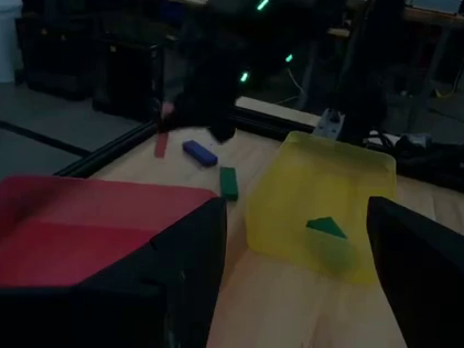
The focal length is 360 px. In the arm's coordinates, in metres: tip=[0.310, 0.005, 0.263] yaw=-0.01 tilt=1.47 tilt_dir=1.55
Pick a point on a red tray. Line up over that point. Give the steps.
Red tray: at (31, 243)
Going straight down, the gripper lands: below the image
Gap right in the image ≈ -0.247 m
Gap up in the image ≈ 0.238 m
Image right, in the arm's axes = (cos(yaw), sin(yaw)) = (cos(-0.01), sin(-0.01)) = (1.000, -0.010)
Image up, in the arm's axes = (-sin(yaw), cos(yaw)) = (0.010, 1.000)
Move = gap right × image right + gap up × image up = -0.247 × (1.000, -0.010) + 0.238 × (0.010, 1.000) = (-0.245, 0.240) m
Goal = tip + move = (0.310, 0.005) + (-0.245, 0.240) = (0.065, 0.245) m
Distance to move = √((-0.245)² + 0.240²) = 0.343 m
Lined up to begin with (within 0.02 m)? 0.343 ≥ 0.02, so no
